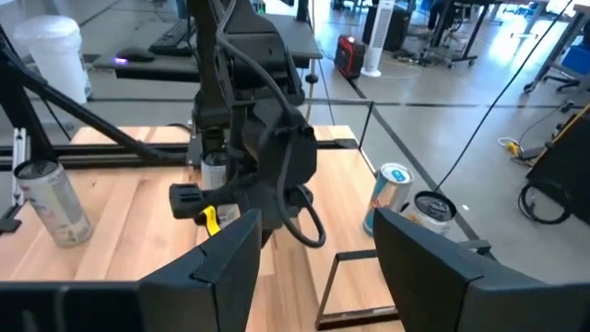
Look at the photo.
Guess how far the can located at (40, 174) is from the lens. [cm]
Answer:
43.1
